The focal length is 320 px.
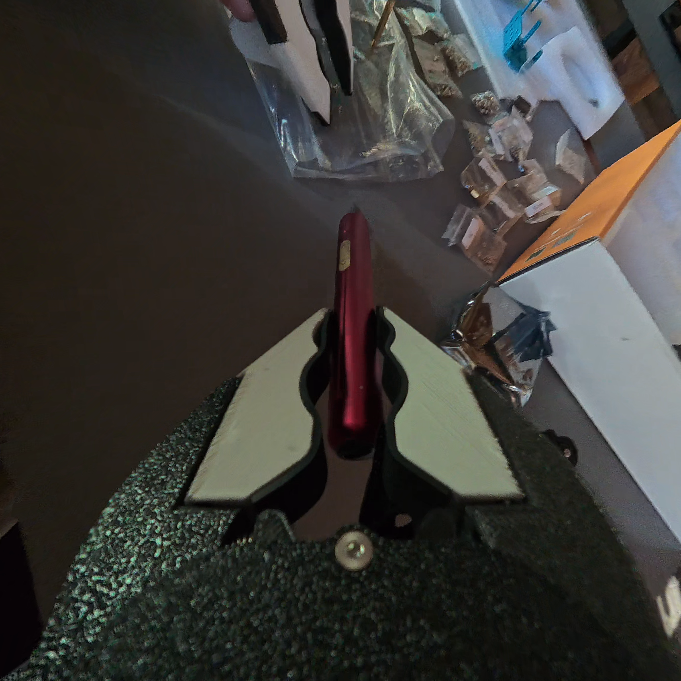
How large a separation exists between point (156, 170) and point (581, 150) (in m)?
0.47

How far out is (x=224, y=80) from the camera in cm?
23.2

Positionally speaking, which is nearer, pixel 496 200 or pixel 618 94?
pixel 496 200

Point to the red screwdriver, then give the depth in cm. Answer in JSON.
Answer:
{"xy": [352, 334], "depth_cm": 13.3}

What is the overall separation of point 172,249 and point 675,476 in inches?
16.53

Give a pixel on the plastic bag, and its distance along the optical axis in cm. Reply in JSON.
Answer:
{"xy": [373, 133], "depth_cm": 26.9}

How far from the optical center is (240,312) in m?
0.20

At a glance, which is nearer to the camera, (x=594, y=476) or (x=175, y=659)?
(x=175, y=659)

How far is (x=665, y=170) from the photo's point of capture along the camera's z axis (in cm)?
30.5

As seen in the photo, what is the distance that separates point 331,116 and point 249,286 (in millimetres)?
156

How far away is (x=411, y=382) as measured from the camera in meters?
0.09

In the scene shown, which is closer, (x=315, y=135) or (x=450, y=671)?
(x=450, y=671)

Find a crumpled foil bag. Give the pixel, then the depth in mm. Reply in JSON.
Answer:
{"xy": [498, 346], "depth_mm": 233}

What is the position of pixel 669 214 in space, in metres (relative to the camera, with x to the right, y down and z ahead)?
(0.314, -0.120, 0.289)

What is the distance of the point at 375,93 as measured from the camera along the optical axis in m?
0.28

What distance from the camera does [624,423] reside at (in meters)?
0.26

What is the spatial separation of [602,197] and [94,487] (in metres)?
0.41

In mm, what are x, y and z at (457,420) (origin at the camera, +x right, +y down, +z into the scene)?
(29, 20, 78)

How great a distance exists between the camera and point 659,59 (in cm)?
85.9

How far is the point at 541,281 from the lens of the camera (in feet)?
0.80
